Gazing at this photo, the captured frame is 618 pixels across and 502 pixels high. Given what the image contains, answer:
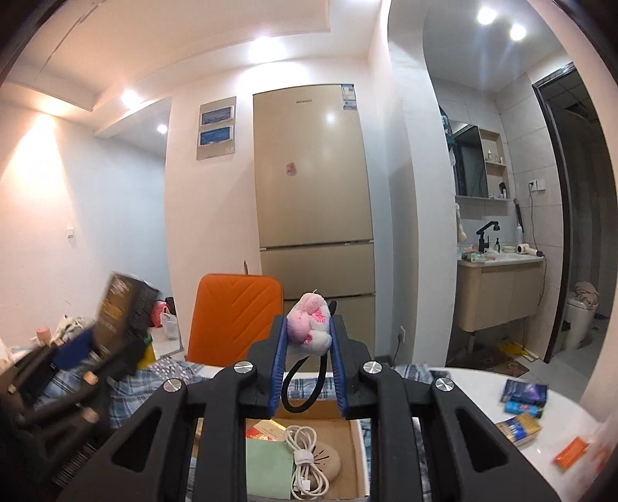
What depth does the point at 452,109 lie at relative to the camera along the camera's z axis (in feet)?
4.495

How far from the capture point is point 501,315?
3.648 ft

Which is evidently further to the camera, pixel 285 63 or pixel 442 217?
pixel 285 63

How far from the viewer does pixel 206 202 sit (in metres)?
1.591

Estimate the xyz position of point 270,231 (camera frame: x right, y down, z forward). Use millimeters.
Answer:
(-176, -130, 1066)

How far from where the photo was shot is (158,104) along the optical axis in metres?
1.569

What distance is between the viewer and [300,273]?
1.080 m

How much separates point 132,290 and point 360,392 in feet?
0.486

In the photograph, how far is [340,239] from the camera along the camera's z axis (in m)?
1.052

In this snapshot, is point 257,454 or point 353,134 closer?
point 257,454

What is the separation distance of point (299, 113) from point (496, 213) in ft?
5.401

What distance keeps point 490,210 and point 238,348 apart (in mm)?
1929

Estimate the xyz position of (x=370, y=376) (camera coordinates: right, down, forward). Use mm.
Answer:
(21, 40, 72)

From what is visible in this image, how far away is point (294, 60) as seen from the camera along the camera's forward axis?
1.403 metres

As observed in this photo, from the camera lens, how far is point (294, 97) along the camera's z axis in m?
0.977

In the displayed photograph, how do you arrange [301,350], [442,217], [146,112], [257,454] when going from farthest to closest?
1. [146,112]
2. [442,217]
3. [257,454]
4. [301,350]

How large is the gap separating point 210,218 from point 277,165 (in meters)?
0.822

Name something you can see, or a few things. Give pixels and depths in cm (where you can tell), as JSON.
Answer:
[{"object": "plush toy", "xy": [311, 323], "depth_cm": 11.5}, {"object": "white cable", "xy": [305, 463]}]
